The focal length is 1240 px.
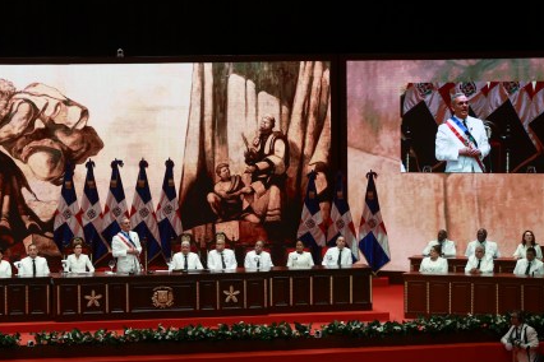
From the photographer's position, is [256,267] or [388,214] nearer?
[256,267]

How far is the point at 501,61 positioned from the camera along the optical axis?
2166 cm

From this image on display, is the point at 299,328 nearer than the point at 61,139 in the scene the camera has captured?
Yes

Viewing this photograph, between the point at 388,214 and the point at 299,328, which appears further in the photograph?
the point at 388,214

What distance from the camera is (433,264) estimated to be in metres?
18.6

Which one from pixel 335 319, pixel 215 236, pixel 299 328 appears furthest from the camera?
pixel 215 236

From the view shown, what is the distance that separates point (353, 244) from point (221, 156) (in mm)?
3207

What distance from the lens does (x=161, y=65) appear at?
21.3 m

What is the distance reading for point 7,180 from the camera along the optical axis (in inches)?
822

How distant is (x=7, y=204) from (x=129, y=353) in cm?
688

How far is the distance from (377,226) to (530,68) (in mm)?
3926

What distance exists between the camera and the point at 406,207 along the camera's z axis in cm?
2201

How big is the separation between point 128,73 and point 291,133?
306 centimetres

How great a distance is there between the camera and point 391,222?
22.0 m

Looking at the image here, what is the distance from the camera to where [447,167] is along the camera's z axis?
2178 cm

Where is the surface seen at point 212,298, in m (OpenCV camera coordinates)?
(-0.85, 1.69, 17.80)

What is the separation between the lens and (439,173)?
71.8ft

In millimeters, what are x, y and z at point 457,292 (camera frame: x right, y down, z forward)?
(2677, 1617, 18287)

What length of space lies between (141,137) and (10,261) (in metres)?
3.47

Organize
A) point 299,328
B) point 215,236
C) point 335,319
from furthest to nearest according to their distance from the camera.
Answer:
point 215,236
point 335,319
point 299,328

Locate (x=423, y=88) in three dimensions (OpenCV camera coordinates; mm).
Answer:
(2610, -1606, 21787)

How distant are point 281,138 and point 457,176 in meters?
3.12

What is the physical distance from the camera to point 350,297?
60.4ft
